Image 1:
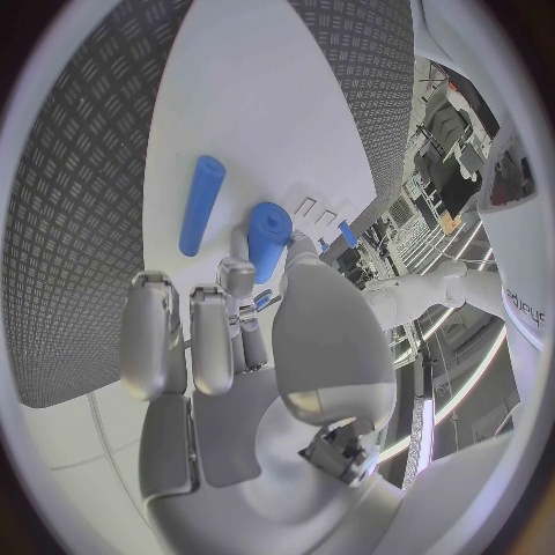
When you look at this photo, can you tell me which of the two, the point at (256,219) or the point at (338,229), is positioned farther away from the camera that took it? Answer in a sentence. The point at (338,229) is deeper.
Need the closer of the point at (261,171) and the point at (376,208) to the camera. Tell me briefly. the point at (261,171)
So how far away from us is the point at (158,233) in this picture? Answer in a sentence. I'd estimate 8.0 cm.
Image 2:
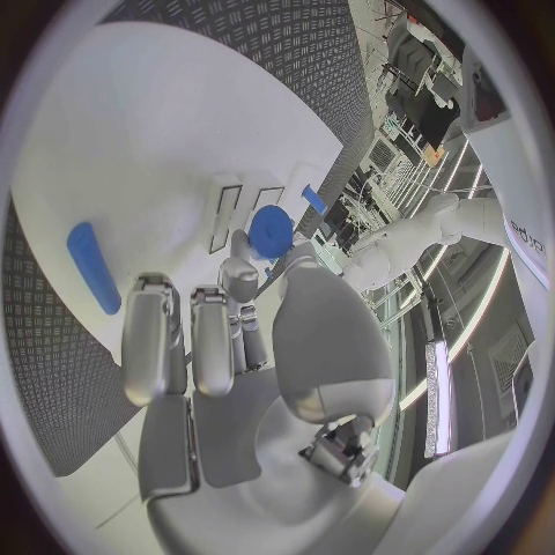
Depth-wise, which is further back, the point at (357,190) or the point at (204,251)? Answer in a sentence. The point at (357,190) is farther.
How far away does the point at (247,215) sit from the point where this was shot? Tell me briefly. Looks like 14.1 cm.
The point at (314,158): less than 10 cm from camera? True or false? false
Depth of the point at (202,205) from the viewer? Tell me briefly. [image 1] 6.9 cm, roughly.
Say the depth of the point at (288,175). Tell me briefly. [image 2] Approximately 17.3 cm.
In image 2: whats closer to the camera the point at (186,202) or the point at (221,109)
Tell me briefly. The point at (221,109), by the look of it.
